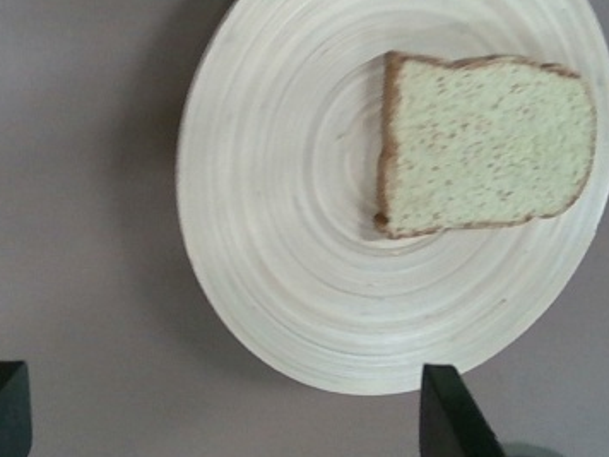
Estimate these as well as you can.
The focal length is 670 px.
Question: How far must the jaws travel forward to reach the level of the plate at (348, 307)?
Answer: 25.9cm

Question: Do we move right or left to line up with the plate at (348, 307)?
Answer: right

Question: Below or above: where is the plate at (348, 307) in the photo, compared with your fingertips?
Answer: above

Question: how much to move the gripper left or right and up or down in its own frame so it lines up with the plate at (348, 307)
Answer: 6.2cm to the right and 6.0cm down

